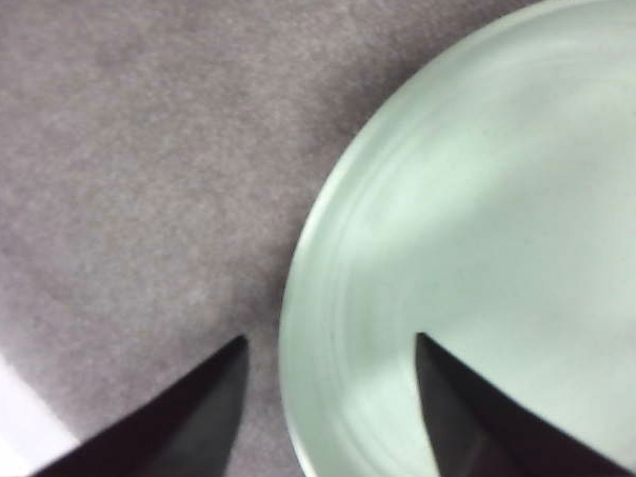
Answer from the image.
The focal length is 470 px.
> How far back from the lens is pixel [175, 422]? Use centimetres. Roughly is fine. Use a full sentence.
From where the picture was taken, pixel [175, 422] is about 8 cm away.
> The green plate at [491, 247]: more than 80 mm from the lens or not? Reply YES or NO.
YES
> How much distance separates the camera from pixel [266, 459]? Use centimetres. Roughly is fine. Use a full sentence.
Pixel [266, 459] has a depth from the camera of 17 cm.
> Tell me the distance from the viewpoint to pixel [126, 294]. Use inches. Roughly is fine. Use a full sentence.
Pixel [126, 294] sits 6 in from the camera.
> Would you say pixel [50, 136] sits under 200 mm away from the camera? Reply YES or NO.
YES
